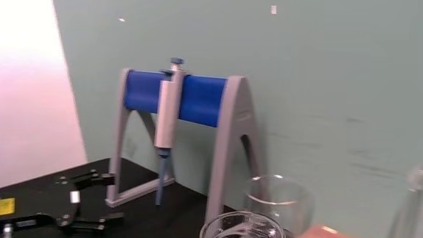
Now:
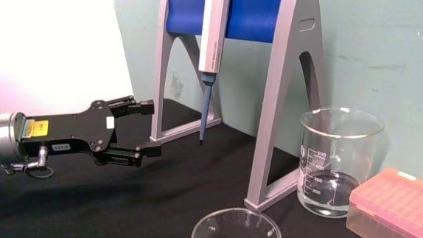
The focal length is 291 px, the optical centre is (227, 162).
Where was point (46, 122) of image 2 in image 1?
[11, 200]
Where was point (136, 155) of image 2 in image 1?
[100, 227]
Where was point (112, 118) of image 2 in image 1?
[77, 192]
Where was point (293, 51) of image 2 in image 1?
[235, 135]
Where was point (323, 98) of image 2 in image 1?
[261, 168]
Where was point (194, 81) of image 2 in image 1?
[149, 144]
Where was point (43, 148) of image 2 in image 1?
[8, 225]
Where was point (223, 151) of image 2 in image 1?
[177, 211]
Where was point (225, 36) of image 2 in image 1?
[178, 118]
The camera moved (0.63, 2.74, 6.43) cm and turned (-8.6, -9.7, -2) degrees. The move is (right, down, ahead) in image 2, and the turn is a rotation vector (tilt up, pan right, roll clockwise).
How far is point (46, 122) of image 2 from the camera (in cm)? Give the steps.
Match in image 1: (11, 200)
Lens distortion: small
Corrected for the turn = (11, 200) rotated by (8.6, 9.7, 2) degrees = (80, 148)
Disparity in x = 80 - 46 = 34 px
Pixels from centre = 80 - 227 = -147 px
Depth = (focal length × move right - pixels from centre × move ahead) / disparity = (291 × 0.63 - (-147) × 6.43) / 34 = (183.33 - (-945.21)) / 34 = 1128.54 / 34 = 33.2 cm
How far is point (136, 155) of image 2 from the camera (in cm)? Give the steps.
Match in image 1: (100, 227)
Lens distortion: small
Corrected for the turn = (100, 227) rotated by (8.6, 9.7, 2) degrees = (156, 177)
Disparity in y = 177 - 155 = 22 px
Pixels from centre = 177 - 162 = 15 px
Depth = (focal length × move down - pixels from centre × move ahead) / disparity = (291 × 2.74 - 15 × 6.43) / 22 = (797.34 - 96.45) / 22 = 700.89 / 22 = 31.9 cm
